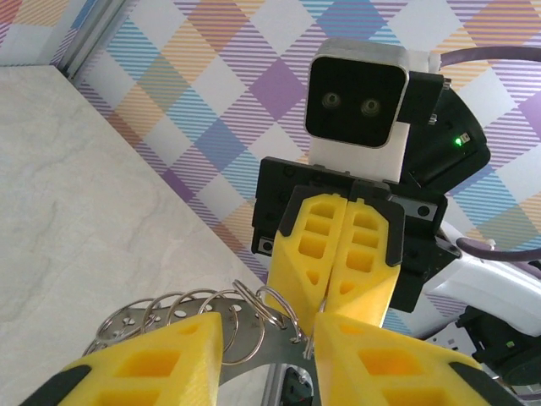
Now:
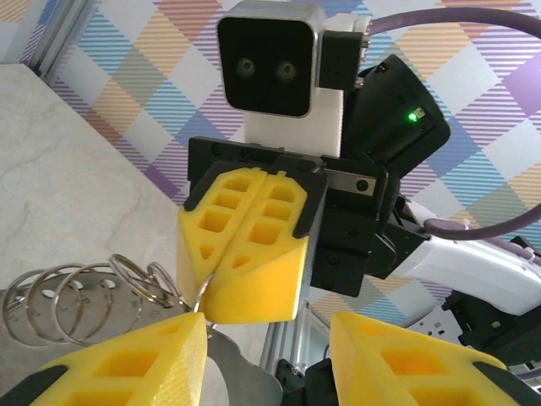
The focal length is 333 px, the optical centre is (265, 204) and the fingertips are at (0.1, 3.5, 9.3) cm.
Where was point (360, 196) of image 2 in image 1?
[420, 221]
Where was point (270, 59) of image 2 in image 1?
[356, 95]
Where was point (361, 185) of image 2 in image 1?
[422, 211]
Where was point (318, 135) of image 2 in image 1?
[382, 162]
